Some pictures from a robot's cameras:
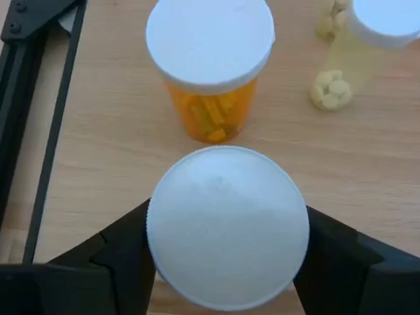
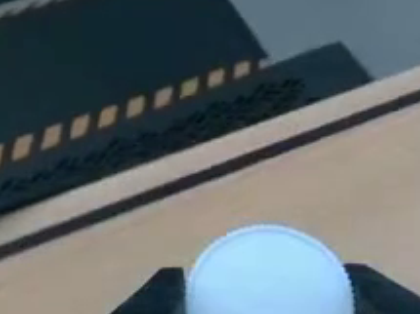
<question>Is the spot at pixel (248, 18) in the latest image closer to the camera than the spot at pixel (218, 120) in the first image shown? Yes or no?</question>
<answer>No</answer>
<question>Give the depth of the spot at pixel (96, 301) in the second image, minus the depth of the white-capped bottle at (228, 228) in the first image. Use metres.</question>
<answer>0.095m</answer>
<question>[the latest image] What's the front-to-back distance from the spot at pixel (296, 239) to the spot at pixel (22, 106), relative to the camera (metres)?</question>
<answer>Roughly 1.379m</answer>
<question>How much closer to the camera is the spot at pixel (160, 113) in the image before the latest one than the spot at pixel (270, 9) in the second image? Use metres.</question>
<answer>1.495m</answer>
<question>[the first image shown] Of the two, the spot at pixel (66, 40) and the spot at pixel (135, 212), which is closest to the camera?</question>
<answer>The spot at pixel (135, 212)</answer>
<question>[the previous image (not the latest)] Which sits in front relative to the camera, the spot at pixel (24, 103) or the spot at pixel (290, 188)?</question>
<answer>The spot at pixel (290, 188)</answer>
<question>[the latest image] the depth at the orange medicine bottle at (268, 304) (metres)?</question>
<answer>Roughly 0.098m</answer>
